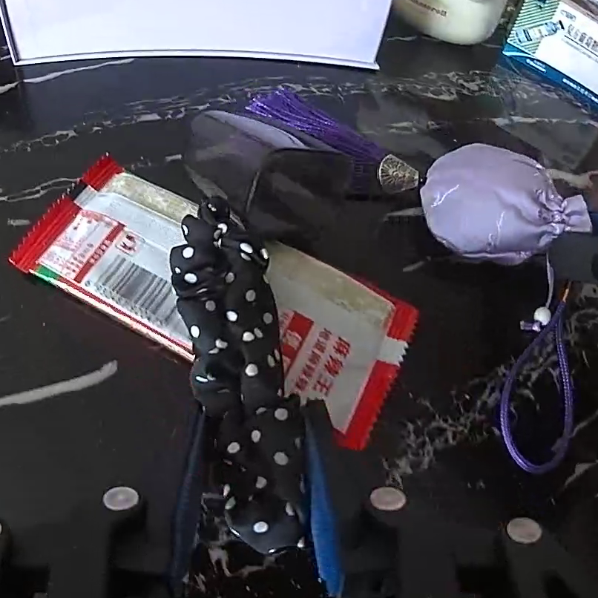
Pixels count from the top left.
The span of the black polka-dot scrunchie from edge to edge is 1 inch.
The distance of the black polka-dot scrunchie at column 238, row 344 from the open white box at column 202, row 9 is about 8 inches.
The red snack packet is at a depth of 6 inches.
